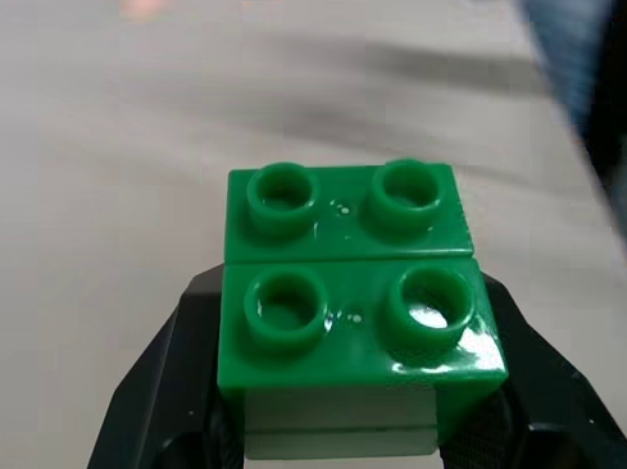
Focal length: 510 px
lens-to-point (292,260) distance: 69 millimeters
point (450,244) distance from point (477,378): 18 millimeters
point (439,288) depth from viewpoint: 66 millimeters
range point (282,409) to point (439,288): 26 millimeters
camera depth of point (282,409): 65 millimeters
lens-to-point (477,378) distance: 62 millimeters
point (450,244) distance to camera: 70 millimeters
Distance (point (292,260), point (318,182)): 12 millimeters
